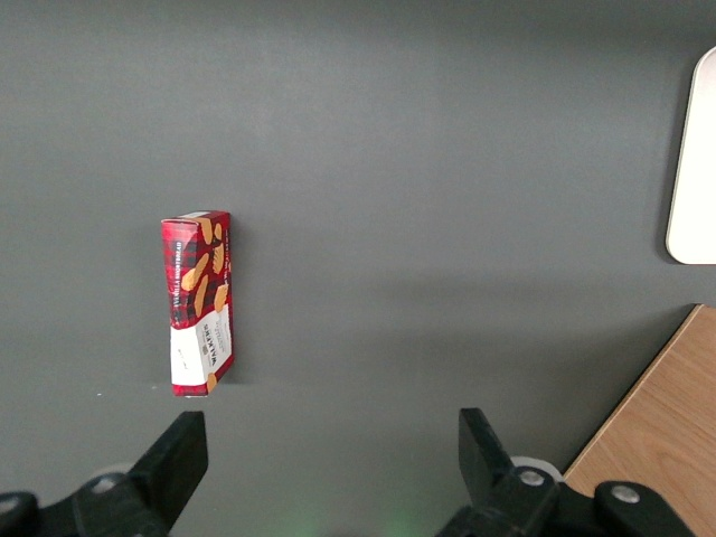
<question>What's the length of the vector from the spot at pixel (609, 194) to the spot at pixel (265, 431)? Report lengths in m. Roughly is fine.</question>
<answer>Approximately 0.55m</answer>
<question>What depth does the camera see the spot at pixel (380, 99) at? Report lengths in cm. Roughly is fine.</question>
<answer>Approximately 50cm</answer>
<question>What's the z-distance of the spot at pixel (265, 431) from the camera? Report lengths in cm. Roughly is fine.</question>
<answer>Approximately 60cm</answer>
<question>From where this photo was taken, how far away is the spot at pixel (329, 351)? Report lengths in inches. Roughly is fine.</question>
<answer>Approximately 23in</answer>
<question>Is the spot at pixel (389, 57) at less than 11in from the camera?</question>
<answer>No</answer>
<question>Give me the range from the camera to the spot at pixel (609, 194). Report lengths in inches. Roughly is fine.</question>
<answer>Approximately 21in</answer>
